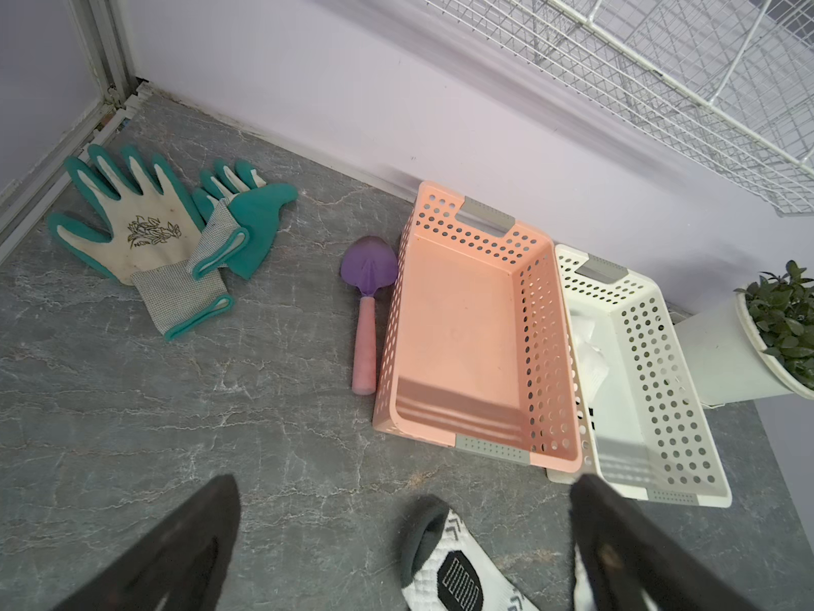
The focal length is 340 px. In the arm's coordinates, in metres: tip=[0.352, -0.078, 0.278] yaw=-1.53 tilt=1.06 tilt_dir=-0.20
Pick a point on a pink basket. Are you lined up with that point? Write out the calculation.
Pink basket: pixel (476, 372)
Where the gripper would land if lowered vertically: (283, 515)
Offset right in the image ≈ 0.215 m
Offset up in the image ≈ 0.148 m
Image right, in the arm's axes = (cos(yaw), sin(yaw)) = (cos(-1.53), sin(-1.53)) = (0.041, -0.999)
Image up, in the arm's axes = (-sin(yaw), cos(yaw)) = (0.999, 0.041)
Move = offset right × image right + offset up × image up = 0.215 × (0.041, -0.999) + 0.148 × (0.999, 0.041) = (0.157, -0.209) m
New position = tip + move = (0.352, -0.078) + (0.157, -0.209) = (0.509, -0.287) m
Length of the move = √(0.157² + (-0.209)²) = 0.261 m
Lined up (within 0.02 m)? 0.261 ≥ 0.02, so no
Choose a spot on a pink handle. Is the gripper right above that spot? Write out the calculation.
Pink handle: pixel (365, 351)
Where the gripper would land if lowered vertically: (283, 515)
Offset right in the image ≈ 0.060 m
Offset up in the image ≈ 0.145 m
Image right, in the arm's axes = (cos(yaw), sin(yaw)) = (cos(-1.53), sin(-1.53)) = (0.041, -0.999)
Image up, in the arm's axes = (-sin(yaw), cos(yaw)) = (0.999, 0.041)
Move = offset right × image right + offset up × image up = 0.060 × (0.041, -0.999) + 0.145 × (0.999, 0.041) = (0.147, -0.054) m
New position = tip + move = (0.352, -0.078) + (0.147, -0.054) = (0.499, -0.132) m
Length of the move = √(0.147² + (-0.054)²) = 0.157 m
Lined up (within 0.02 m)? 0.157 ≥ 0.02, so no
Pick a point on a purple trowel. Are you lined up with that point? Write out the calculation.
Purple trowel: pixel (368, 268)
Where the gripper would land if lowered vertically: (283, 515)
Offset right in the image ≈ 0.058 m
Offset up in the image ≈ 0.245 m
Image right, in the arm's axes = (cos(yaw), sin(yaw)) = (cos(-1.53), sin(-1.53)) = (0.041, -0.999)
Image up, in the arm's axes = (-sin(yaw), cos(yaw)) = (0.999, 0.041)
Move = offset right × image right + offset up × image up = 0.058 × (0.041, -0.999) + 0.245 × (0.999, 0.041) = (0.247, -0.048) m
New position = tip + move = (0.352, -0.078) + (0.247, -0.048) = (0.599, -0.126) m
Length of the move = √(0.247² + (-0.048)²) = 0.252 m
Lined up (within 0.02 m)? 0.252 ≥ 0.02, so no
